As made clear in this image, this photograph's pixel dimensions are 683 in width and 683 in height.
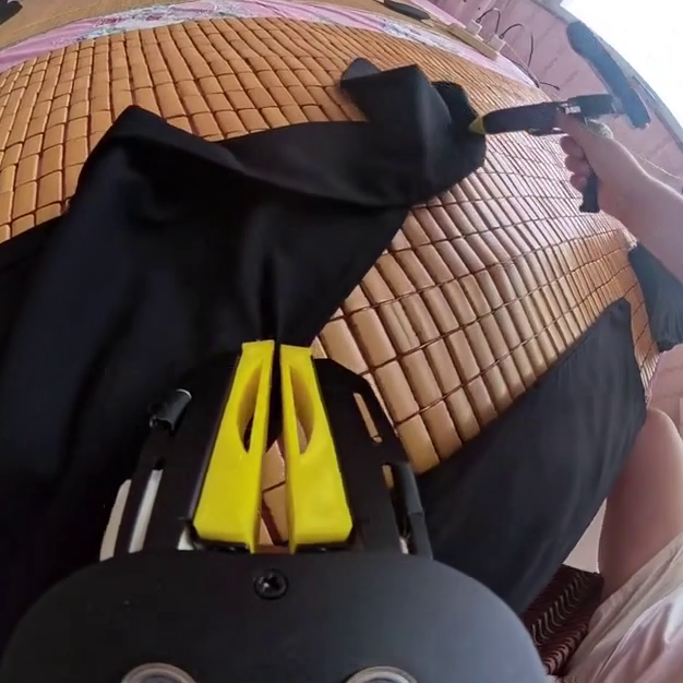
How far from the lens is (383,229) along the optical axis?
9.31 inches

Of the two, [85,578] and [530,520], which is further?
[530,520]

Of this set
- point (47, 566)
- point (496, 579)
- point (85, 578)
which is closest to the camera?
point (85, 578)

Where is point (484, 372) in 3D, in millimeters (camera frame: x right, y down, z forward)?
(115, 24, 235)

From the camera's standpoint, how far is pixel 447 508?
180mm

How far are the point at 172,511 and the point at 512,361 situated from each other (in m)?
0.271

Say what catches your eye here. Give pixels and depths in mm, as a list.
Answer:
- black pants [116,300]: 141 mm

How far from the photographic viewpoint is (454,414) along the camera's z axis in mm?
212

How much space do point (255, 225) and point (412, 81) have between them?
0.805 ft

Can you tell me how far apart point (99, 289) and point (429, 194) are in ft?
0.912

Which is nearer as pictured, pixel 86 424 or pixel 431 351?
pixel 86 424

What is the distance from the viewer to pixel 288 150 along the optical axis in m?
0.222

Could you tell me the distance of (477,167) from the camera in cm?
31.4

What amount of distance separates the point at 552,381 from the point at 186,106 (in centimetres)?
42.2

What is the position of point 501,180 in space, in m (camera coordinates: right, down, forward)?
(0.216, -0.204, 0.348)

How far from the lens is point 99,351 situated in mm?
133

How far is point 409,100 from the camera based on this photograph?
257mm

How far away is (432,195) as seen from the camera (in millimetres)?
274
